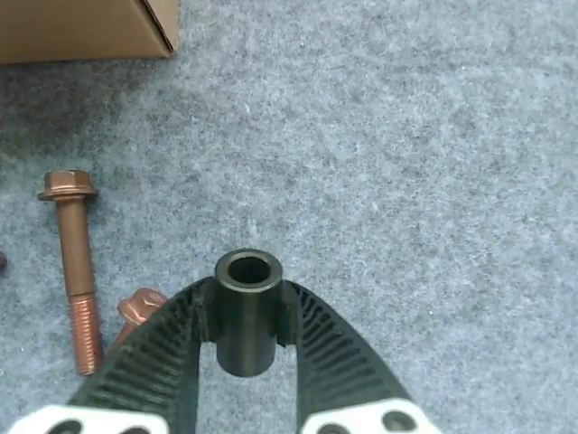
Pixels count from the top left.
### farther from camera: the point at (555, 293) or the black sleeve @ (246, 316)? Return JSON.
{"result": "point at (555, 293)"}

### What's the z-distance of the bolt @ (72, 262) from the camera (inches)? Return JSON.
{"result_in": 5.8}

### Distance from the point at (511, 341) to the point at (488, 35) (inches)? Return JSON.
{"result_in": 4.6}

